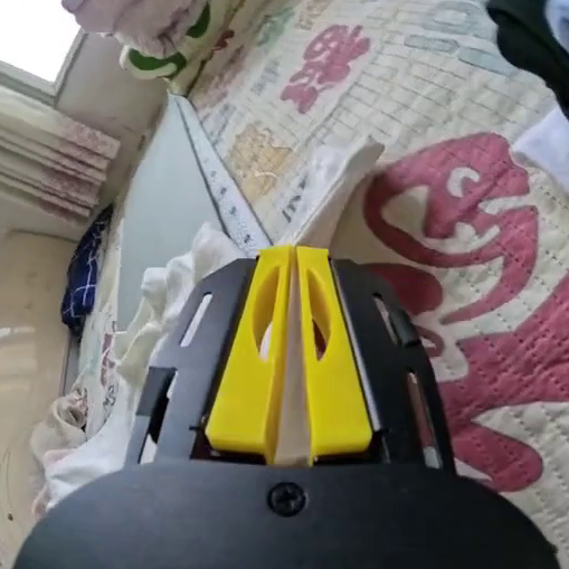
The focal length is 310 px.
Given pixel (421, 185) and pixel (210, 68), return the one farther from the camera.
Answer: pixel (210, 68)
What is the distance between the camera and pixel (98, 81), in mm? Just the number.
Answer: 1768
dist pixel (93, 180) to pixel (122, 198), in mm? Just the number.
Answer: 401
